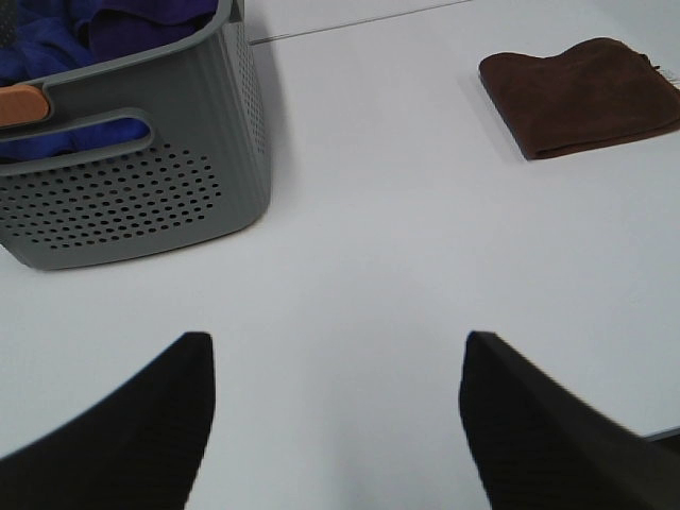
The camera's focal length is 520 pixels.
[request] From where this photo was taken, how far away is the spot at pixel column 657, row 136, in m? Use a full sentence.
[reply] From the lens, the spot at pixel column 657, row 136 is about 0.507 m away.
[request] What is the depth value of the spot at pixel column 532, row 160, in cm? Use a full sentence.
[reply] Looking through the camera, the spot at pixel column 532, row 160 is about 50.3 cm away.
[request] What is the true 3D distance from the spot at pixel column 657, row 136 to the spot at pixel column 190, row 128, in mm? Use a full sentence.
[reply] The 3D distance between the spot at pixel column 657, row 136 and the spot at pixel column 190, row 128 comes to 431 mm.
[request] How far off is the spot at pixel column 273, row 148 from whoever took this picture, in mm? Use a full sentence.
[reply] The estimated depth of the spot at pixel column 273, row 148 from the camera is 553 mm.
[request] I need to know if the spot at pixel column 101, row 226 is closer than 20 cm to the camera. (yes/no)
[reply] No
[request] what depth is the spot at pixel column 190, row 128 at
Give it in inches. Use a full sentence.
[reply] In camera coordinates, the spot at pixel column 190, row 128 has a depth of 14.8 in.
